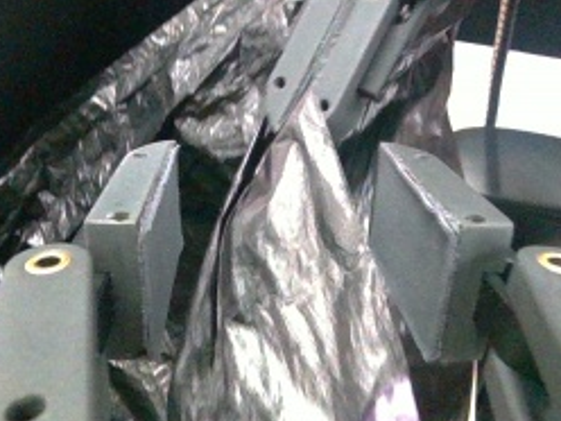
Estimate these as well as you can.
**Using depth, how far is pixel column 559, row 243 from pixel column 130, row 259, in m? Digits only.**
0.525

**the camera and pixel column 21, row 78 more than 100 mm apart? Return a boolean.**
true

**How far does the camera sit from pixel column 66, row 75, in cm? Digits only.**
26.0

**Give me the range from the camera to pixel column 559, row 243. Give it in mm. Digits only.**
508

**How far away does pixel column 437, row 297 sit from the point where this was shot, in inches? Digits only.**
3.4

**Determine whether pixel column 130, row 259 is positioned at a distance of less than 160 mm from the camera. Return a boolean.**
true

